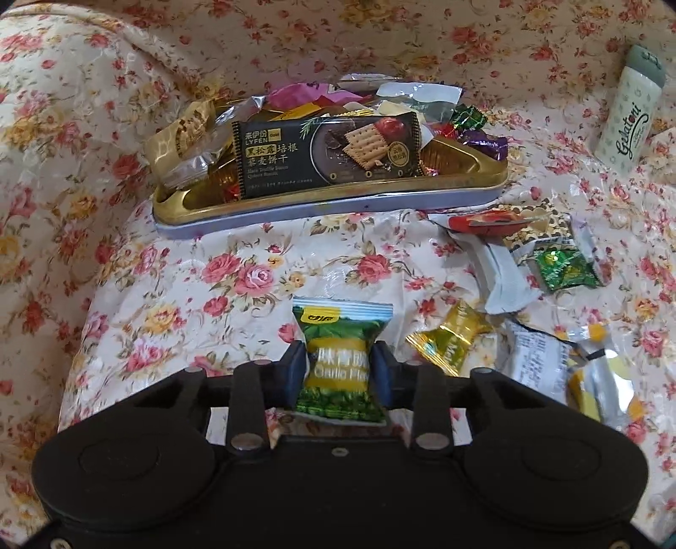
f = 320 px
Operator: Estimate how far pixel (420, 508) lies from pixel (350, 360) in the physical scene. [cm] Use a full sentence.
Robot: Pixel (420, 508) lies at a distance from pixel (350, 360) of about 9.4 cm.
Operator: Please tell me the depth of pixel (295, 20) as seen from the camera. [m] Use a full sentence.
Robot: Measured from the camera, pixel (295, 20) is 0.254 m away.
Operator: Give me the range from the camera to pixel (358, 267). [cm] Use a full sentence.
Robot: The z-distance from the camera to pixel (358, 267) is 20.7 cm.
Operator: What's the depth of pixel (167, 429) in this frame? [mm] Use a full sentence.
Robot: Pixel (167, 429) sits 57 mm from the camera.
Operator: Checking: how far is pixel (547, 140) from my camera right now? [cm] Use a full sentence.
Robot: The camera is separated from pixel (547, 140) by 32.1 cm.
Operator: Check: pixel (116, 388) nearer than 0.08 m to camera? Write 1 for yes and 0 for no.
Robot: 0
